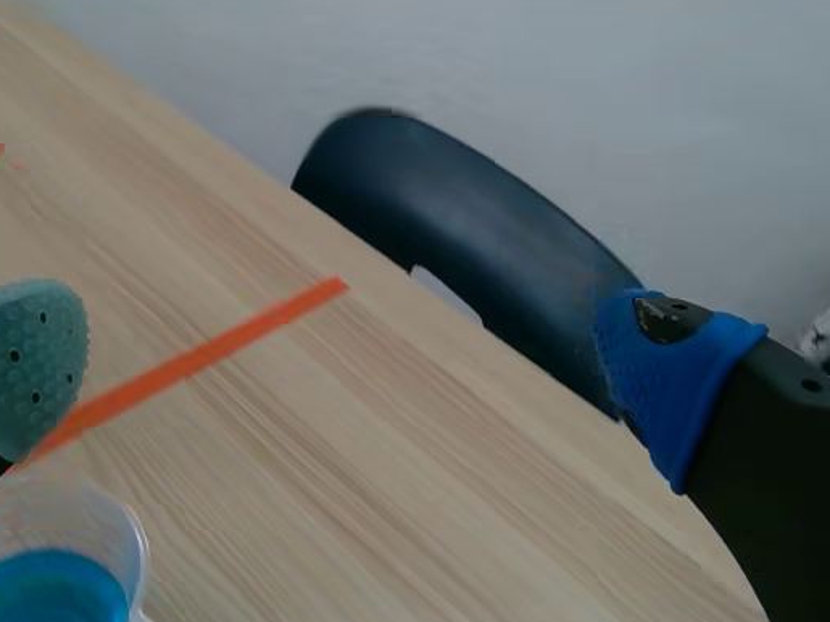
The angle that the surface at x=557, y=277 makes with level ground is 51°.
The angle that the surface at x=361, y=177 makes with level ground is 71°.
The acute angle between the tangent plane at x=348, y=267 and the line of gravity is 90°.
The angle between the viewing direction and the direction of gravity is 51°.
